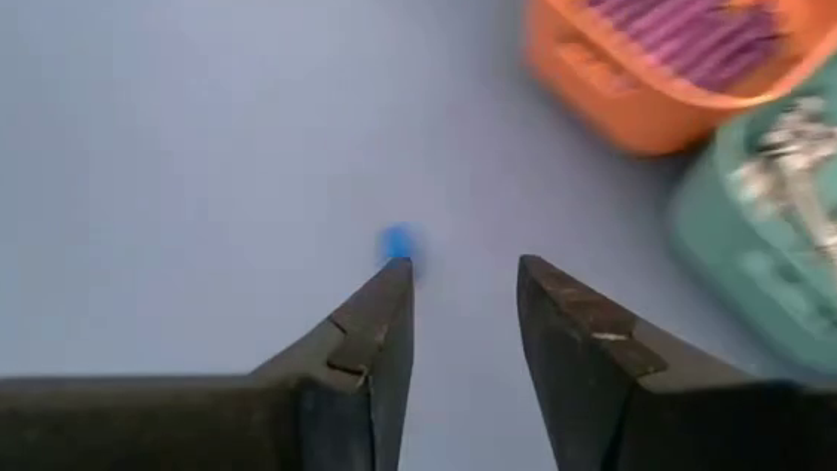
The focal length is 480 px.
(1) How far must the fingertips go to be at the trays at [794, 256]?
Solution: 9.7 centimeters
